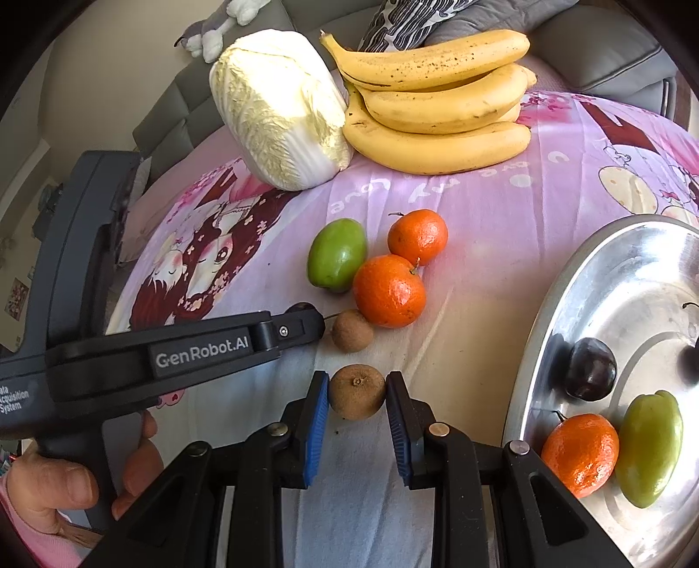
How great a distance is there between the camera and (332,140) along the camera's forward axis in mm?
176

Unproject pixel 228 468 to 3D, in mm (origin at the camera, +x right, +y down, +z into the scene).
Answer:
(-36, 46, 61)

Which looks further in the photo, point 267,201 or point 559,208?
point 267,201

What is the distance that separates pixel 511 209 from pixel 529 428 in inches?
5.37

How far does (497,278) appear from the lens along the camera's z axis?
0.442 ft

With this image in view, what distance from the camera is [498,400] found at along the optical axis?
10.9cm

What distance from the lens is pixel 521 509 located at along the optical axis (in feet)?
0.135

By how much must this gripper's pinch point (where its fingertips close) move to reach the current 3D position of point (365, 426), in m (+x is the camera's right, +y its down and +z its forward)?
(0.004, 0.025, 0.000)

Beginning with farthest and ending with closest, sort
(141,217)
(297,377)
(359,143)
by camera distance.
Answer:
(141,217), (359,143), (297,377)

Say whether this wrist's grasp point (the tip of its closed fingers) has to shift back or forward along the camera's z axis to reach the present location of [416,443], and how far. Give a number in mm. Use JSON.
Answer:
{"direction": "back", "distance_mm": 58}

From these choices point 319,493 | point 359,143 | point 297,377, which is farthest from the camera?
point 359,143

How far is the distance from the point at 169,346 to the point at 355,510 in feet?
0.379

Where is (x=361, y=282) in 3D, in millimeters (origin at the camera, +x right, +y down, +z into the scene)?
(4, -13, 139)

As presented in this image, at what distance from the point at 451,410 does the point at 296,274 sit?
0.478ft

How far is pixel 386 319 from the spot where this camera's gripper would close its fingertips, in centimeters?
3.5

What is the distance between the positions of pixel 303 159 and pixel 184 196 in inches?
17.62

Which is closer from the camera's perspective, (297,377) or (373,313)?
(373,313)

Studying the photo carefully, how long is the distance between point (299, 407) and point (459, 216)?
0.153 metres

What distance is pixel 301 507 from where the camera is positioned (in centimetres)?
11.8

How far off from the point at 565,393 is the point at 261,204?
326mm

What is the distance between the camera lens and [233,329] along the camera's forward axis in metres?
0.083

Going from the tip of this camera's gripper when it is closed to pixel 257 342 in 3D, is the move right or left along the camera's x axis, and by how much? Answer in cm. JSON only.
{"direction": "left", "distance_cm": 3.7}

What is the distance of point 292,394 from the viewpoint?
6.16 inches

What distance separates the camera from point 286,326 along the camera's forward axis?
0.134m

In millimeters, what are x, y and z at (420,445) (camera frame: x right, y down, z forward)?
(20, 41, 71)

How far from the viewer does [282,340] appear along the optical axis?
13.1 cm

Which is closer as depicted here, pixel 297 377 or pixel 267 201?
pixel 297 377
